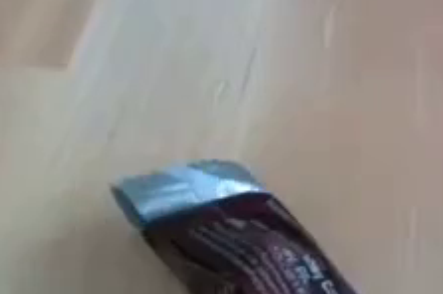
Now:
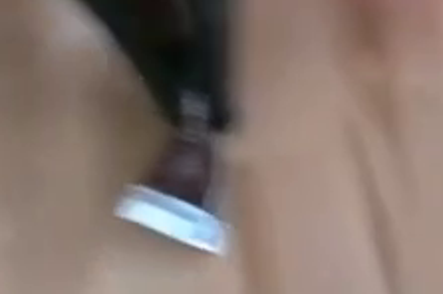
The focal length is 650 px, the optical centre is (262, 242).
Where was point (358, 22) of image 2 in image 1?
out of view
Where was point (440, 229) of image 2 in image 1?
out of view
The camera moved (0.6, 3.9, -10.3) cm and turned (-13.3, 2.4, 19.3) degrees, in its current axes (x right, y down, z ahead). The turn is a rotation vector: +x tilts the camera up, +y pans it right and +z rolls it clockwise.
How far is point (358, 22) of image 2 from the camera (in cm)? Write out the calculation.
Same point in image 1: out of view, so can't triangulate
Depth by eye ≈ 23.0 cm
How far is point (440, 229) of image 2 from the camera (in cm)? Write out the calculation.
Same point in image 1: out of view, so can't triangulate
Depth by eye ≈ 20.6 cm
